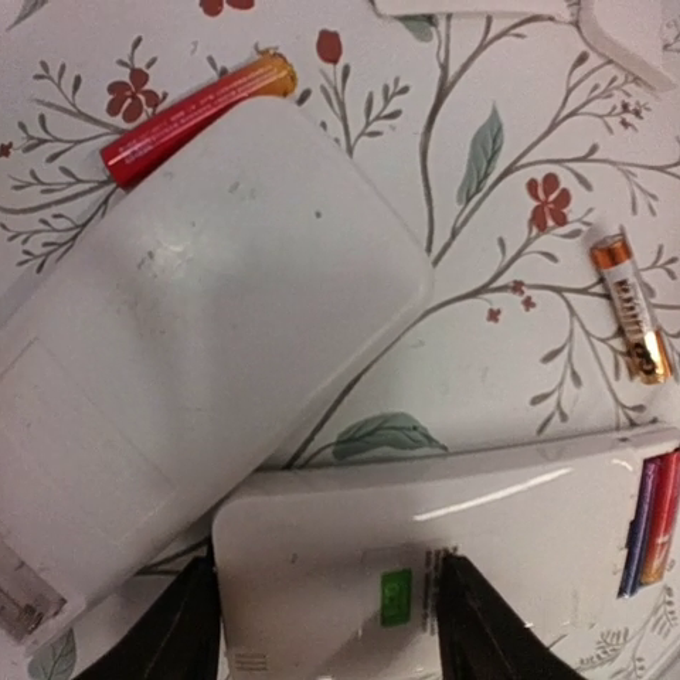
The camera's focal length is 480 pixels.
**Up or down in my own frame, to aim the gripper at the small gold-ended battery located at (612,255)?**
up

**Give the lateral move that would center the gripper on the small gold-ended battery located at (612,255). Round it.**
7 centimetres right

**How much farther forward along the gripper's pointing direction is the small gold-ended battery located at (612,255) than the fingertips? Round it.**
4 centimetres

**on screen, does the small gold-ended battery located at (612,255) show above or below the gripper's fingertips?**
above

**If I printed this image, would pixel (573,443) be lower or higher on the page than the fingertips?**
higher

